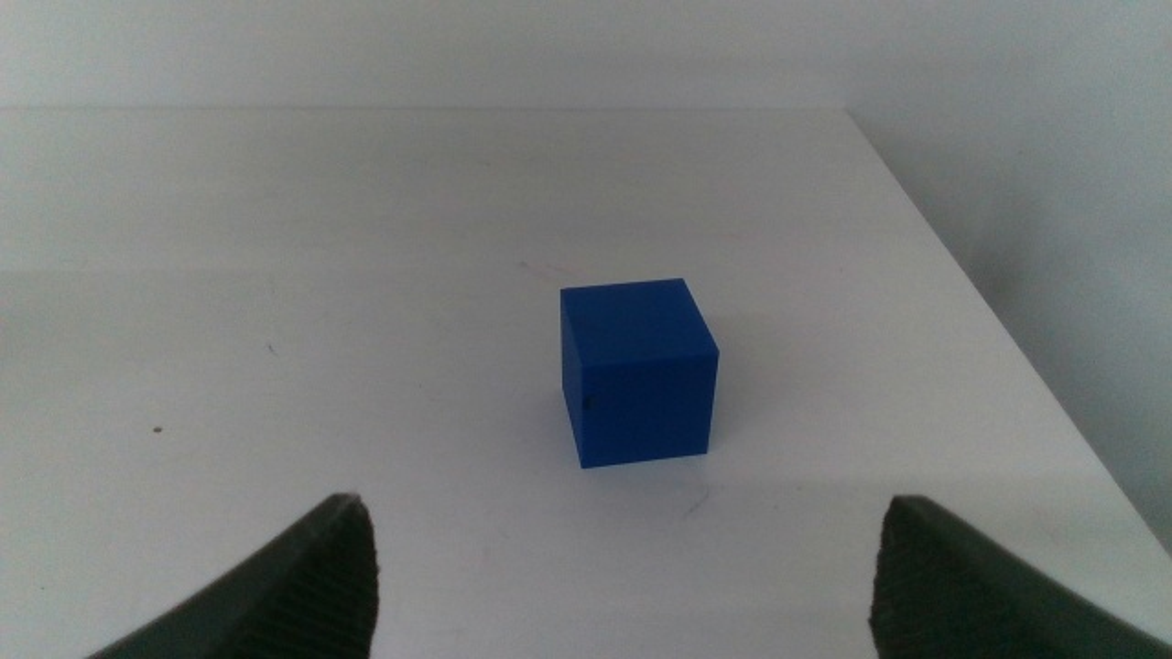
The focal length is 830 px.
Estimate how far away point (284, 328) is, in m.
0.391
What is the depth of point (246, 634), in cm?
8.0
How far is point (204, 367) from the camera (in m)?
0.367
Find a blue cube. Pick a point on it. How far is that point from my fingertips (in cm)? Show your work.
Where the fingertips would meet: pixel (625, 557), depth ≈ 11.9 cm
Blue cube: pixel (641, 354), depth ≈ 28.9 cm
Forward = object depth − fingertip depth = 28.9 − 11.9 = 17.0 cm
Right of the fingertips ≈ 1.6 cm
Down from the fingertips ≈ -2.5 cm
Total distance = √(forward² + right² + down²) = √(17.0² + 1.6² + (-2.5)²) = 17.3 cm
